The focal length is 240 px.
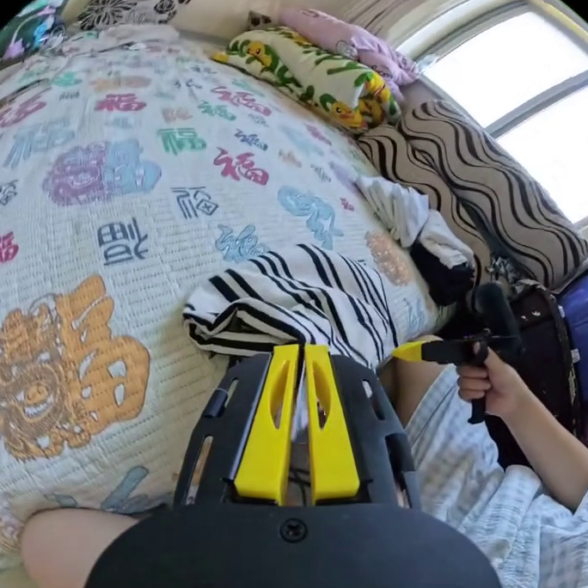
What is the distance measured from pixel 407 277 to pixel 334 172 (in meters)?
0.448

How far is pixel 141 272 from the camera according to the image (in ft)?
0.978

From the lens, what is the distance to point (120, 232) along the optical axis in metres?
0.308

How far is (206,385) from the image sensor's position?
10.51 inches

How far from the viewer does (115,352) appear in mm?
228

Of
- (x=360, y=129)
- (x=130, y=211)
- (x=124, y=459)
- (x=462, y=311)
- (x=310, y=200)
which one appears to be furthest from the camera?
(x=360, y=129)

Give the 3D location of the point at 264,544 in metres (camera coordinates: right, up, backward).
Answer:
(-0.007, -0.054, -0.034)

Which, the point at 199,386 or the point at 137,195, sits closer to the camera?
the point at 199,386

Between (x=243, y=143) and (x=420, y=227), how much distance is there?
657 millimetres

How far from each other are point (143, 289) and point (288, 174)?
49.2 centimetres

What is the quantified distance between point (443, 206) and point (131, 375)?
4.481 feet

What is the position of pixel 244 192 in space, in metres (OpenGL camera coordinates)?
(-0.103, 0.215, -0.490)

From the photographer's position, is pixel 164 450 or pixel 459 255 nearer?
pixel 164 450

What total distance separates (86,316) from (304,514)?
321 mm

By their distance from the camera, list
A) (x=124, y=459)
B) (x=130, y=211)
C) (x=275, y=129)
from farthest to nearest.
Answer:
(x=275, y=129), (x=130, y=211), (x=124, y=459)

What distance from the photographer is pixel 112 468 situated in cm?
16.0

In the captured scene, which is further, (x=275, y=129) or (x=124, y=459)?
(x=275, y=129)

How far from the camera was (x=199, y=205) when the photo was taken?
0.413 metres

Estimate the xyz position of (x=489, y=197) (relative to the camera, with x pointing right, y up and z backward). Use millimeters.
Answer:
(931, 522, -914)

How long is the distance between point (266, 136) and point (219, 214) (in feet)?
1.443

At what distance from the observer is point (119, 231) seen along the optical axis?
0.308 meters

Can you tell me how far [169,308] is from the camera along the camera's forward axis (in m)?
0.295

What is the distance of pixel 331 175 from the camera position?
2.584ft
